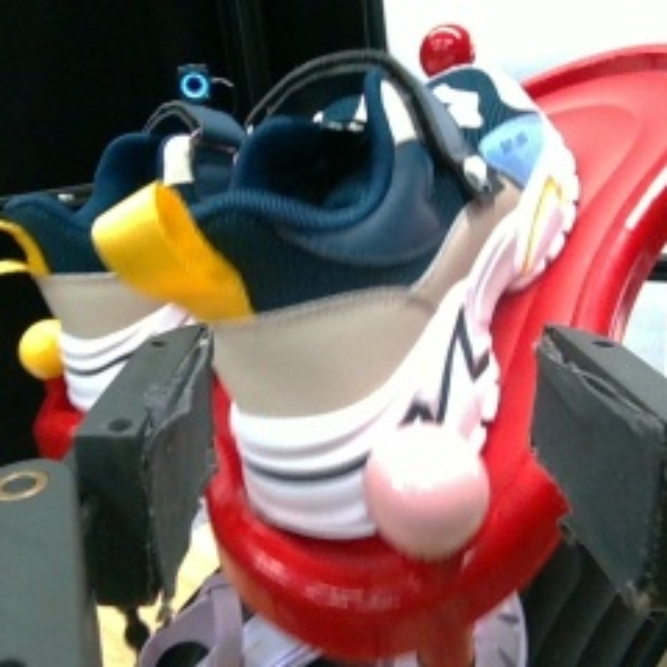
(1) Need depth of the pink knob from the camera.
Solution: 13.8 cm.
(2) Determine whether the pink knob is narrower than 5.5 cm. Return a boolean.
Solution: True
